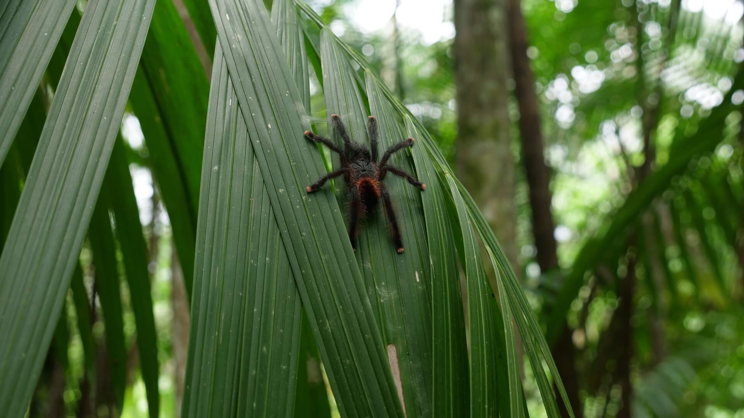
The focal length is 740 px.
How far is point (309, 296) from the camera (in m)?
0.415
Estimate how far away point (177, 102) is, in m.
0.620
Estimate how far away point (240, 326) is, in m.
0.403
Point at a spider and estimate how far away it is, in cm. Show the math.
Position in the image: (364, 177)
Opposite edges: (335, 114), (397, 251)
Size in the image = sqrt((397 - 335)**2 + (251 - 114)**2) = 150 px
Real size ~ 10.5 cm
Depth = focal length * real size / size in the image = 740 * 10.5 / 150 = 51.8 cm
